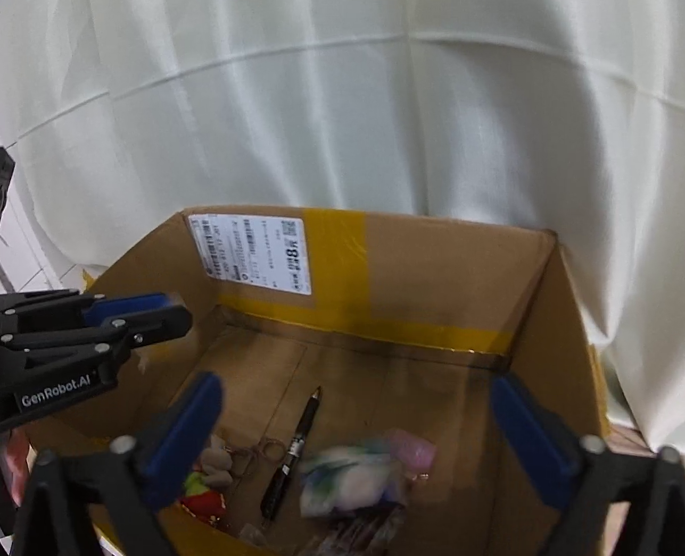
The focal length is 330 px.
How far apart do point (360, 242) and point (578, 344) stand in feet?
0.558

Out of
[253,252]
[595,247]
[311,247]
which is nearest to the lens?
[595,247]

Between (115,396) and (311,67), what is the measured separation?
31.9 cm

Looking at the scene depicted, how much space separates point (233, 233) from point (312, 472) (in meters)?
0.218

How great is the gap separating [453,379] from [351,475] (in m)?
0.139

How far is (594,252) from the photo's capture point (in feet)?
0.507

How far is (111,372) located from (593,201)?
236 millimetres

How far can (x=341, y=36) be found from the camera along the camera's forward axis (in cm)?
18.1

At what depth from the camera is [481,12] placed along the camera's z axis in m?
0.100

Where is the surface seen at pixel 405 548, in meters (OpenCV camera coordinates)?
(0.044, 0.202, 0.177)

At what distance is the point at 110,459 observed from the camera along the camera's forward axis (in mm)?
56

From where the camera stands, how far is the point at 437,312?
10.23 inches

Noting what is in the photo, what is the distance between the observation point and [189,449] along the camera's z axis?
0.075 metres

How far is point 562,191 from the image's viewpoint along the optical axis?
147mm

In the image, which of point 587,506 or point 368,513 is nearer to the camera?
point 587,506

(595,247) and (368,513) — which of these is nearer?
(595,247)

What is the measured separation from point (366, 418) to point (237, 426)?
0.123 m

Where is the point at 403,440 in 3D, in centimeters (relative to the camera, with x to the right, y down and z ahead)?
(5.0, 13.7, 24.5)

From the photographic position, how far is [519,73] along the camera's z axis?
0.367 ft

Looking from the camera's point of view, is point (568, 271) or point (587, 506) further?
point (568, 271)

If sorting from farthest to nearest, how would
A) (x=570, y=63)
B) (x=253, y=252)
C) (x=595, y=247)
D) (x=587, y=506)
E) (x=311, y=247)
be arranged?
(x=253, y=252) → (x=311, y=247) → (x=595, y=247) → (x=570, y=63) → (x=587, y=506)

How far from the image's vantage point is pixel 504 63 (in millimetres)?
113

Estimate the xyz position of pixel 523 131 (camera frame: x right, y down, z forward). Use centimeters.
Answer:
(9.4, -7.7, 13.8)
